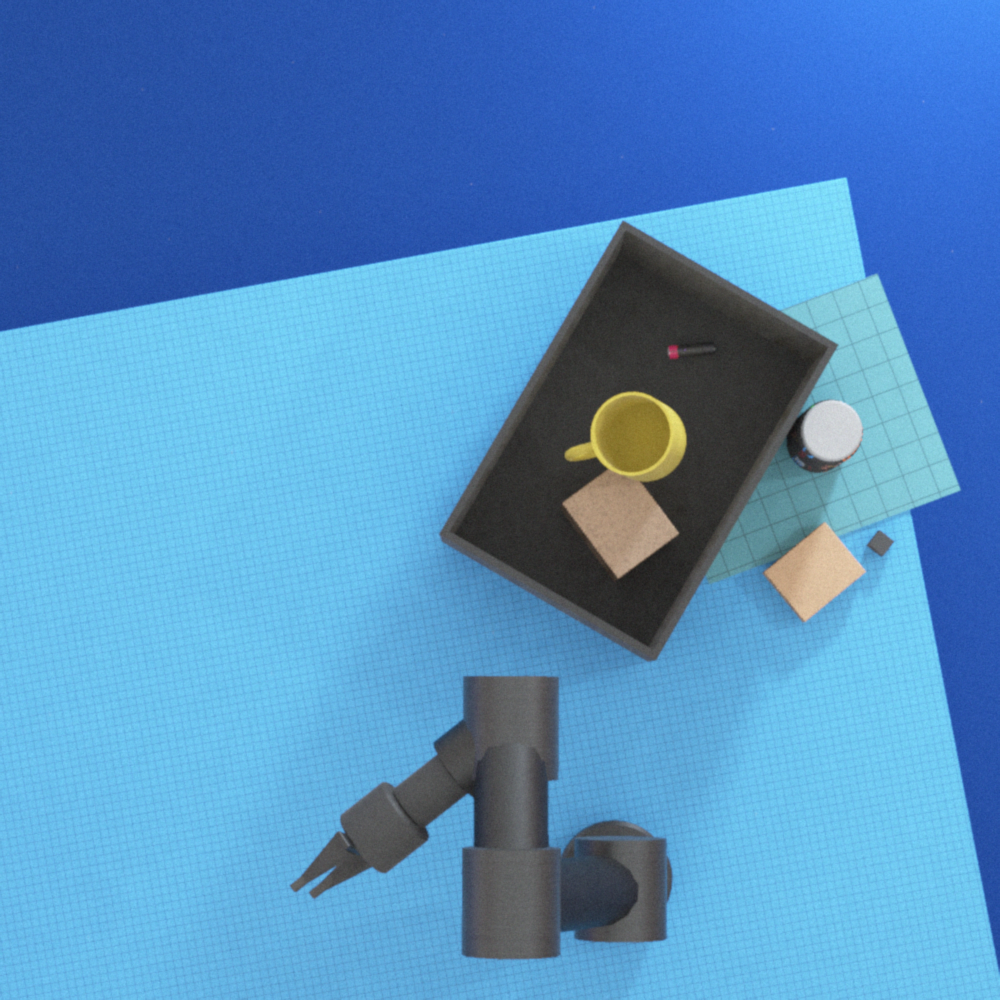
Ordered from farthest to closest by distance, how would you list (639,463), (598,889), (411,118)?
(411,118) > (639,463) > (598,889)

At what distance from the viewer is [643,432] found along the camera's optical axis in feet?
10.617

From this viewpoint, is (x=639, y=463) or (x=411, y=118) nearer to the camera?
(x=639, y=463)

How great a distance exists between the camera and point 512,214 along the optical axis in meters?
3.984

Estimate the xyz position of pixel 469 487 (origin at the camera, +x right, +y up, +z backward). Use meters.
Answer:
(-0.032, 0.013, -3.174)

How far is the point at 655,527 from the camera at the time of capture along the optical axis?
10.630 ft

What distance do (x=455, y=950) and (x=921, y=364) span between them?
3.633 ft

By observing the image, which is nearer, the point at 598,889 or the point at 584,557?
the point at 598,889

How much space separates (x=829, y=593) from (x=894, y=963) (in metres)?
0.407

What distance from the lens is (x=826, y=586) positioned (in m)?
3.313

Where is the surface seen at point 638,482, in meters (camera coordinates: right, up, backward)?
(0.147, 0.019, -3.243)

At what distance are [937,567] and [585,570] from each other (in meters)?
0.780

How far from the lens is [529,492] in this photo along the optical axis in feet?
10.962

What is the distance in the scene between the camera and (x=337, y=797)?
3.327 meters

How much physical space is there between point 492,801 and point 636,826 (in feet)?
1.227

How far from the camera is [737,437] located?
334.5 centimetres

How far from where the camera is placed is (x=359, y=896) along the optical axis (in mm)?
3320
